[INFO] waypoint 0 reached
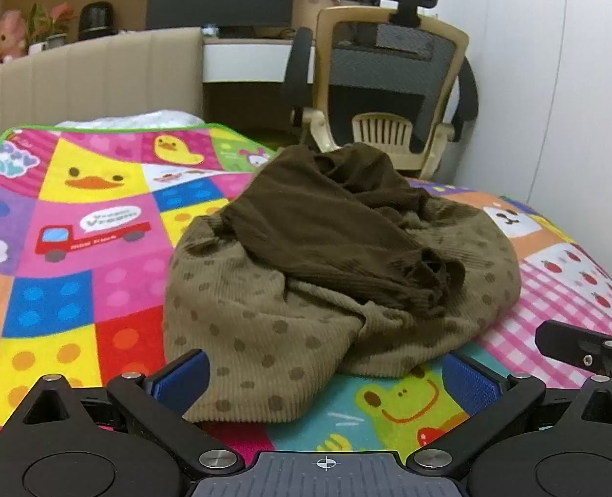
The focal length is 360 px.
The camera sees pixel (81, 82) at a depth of 111.0 cm.
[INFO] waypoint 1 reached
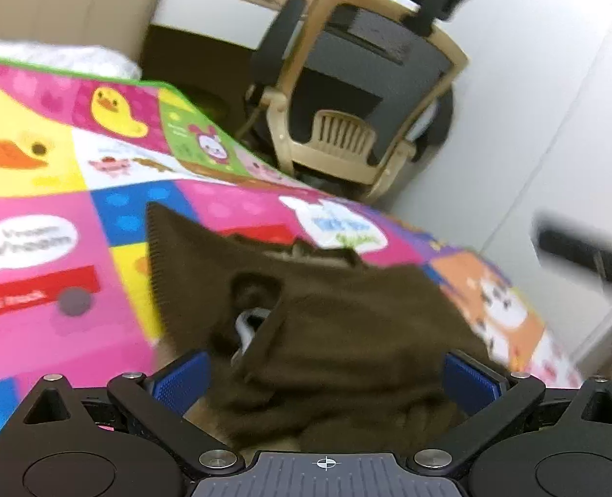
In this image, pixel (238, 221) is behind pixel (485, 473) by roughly 31.2 cm.
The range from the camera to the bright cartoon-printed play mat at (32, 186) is 28.8 cm.
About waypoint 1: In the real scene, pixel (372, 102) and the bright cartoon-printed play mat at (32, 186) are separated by 89.0 cm, point to point.
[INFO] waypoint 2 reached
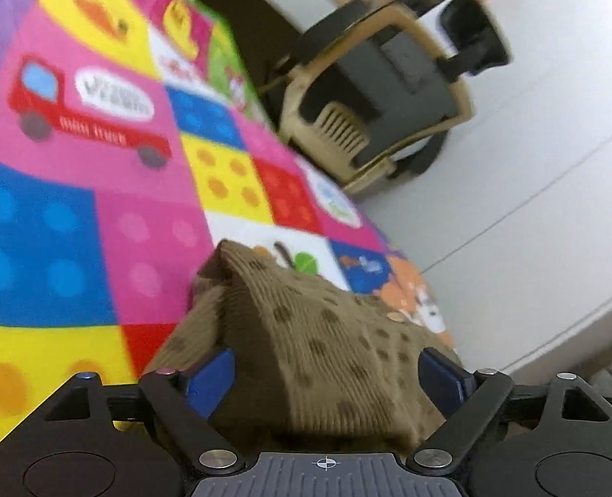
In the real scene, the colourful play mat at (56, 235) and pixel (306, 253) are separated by 25.7 cm, point to point.
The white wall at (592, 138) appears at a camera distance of 78.1 cm.
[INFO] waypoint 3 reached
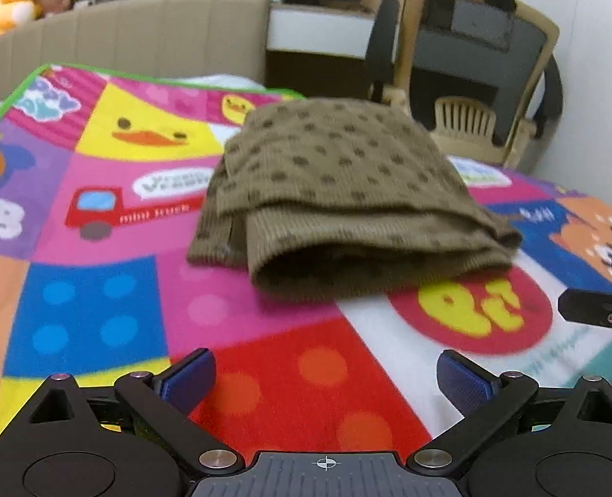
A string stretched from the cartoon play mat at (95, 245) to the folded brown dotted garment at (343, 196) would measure 18.1 cm.
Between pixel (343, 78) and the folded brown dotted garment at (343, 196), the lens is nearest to the folded brown dotted garment at (343, 196).
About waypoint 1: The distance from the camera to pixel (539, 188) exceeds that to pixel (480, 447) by 69.0 cm.
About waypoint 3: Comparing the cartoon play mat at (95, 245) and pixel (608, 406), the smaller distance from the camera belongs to pixel (608, 406).
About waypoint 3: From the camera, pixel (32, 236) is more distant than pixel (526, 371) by 4.9 cm.
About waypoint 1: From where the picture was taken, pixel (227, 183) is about 43.7 cm away.
